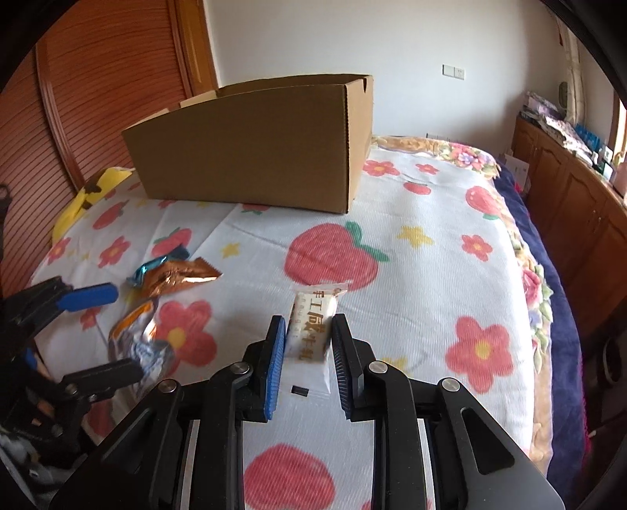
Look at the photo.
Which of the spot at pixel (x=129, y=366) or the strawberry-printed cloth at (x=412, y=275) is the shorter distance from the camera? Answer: spot at pixel (x=129, y=366)
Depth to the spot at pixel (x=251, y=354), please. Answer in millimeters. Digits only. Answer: 89
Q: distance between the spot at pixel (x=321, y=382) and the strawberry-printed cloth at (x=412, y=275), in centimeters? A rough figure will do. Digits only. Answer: 11
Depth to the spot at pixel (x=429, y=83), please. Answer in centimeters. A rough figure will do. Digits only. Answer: 123
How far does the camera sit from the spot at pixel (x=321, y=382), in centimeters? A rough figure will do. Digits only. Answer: 11
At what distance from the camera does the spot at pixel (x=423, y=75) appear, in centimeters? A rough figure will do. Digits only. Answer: 120
